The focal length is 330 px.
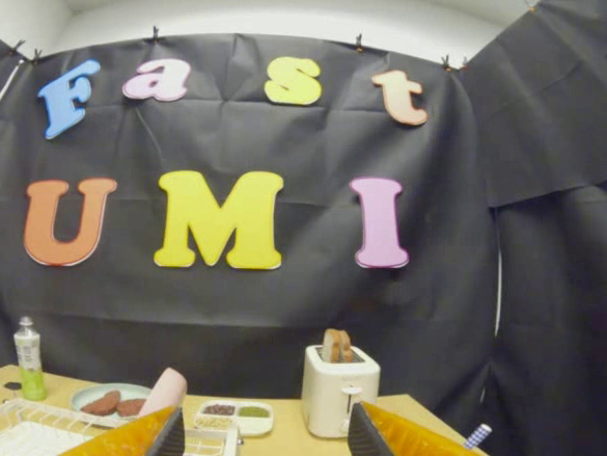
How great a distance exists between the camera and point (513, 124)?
0.894m

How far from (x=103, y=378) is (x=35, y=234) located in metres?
0.537

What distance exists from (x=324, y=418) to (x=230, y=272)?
502 mm

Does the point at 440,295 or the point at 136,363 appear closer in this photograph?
the point at 136,363

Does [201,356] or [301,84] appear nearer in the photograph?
[201,356]

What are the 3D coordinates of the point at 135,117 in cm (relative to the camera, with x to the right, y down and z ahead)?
(-50.6, -42.0, 90.4)

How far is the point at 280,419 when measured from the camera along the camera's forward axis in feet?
1.917

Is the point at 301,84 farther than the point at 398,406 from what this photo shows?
Yes

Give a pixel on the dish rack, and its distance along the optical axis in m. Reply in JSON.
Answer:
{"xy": [11, 432], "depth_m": 0.275}

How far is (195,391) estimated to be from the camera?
765 mm

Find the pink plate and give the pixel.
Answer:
(166, 390)

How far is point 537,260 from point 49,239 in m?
1.422

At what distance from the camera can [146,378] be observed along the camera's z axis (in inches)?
29.48

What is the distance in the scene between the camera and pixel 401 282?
943 millimetres

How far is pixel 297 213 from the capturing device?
93.9cm

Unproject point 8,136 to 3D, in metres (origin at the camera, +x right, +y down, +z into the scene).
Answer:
(-0.980, -0.431, 0.766)

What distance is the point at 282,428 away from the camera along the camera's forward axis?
0.535 metres

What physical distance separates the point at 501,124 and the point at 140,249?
1237 mm

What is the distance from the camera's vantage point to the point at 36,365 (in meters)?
0.485
